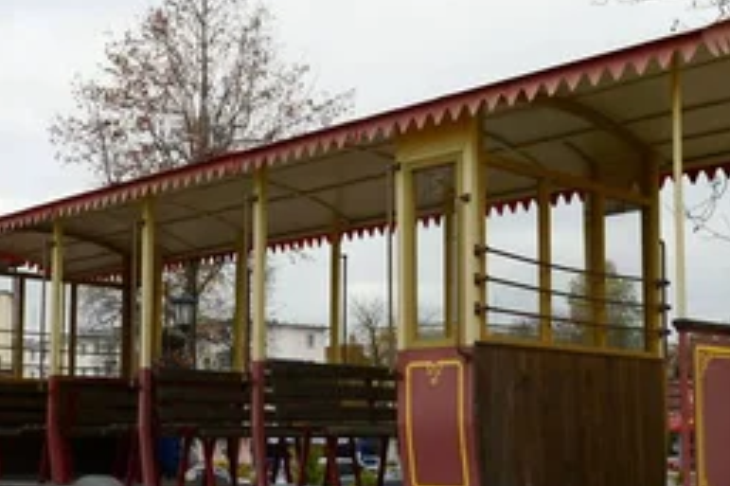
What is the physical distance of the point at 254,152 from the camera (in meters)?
6.94

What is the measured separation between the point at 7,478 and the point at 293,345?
4275cm

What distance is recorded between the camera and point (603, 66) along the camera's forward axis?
17.8 feet

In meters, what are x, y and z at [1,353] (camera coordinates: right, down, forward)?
(-3.14, 0.95, 9.80)

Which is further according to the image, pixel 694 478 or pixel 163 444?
pixel 163 444

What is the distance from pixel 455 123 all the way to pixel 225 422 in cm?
303

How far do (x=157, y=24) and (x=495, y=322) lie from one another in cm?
1661

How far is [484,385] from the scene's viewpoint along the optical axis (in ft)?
18.8

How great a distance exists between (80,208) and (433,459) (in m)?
3.53

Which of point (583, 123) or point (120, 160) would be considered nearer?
point (583, 123)

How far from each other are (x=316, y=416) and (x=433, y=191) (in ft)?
5.21

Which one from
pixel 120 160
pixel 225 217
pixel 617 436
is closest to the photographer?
pixel 617 436

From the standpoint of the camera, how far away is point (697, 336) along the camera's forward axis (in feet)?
16.5

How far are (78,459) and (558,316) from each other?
4.97 meters

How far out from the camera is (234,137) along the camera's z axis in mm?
21188

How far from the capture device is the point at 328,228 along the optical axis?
31.1 ft

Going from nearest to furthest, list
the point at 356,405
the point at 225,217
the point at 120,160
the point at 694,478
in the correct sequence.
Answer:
the point at 694,478
the point at 356,405
the point at 225,217
the point at 120,160

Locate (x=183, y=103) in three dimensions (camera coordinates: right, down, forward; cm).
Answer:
(-330, -251, 2108)

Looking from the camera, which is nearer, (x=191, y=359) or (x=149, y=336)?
(x=149, y=336)

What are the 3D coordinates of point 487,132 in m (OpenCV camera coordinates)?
(0.69, -0.63, 6.91)

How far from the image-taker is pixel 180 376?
309 inches

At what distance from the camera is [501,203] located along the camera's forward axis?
799 cm

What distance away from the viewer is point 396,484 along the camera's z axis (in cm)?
944
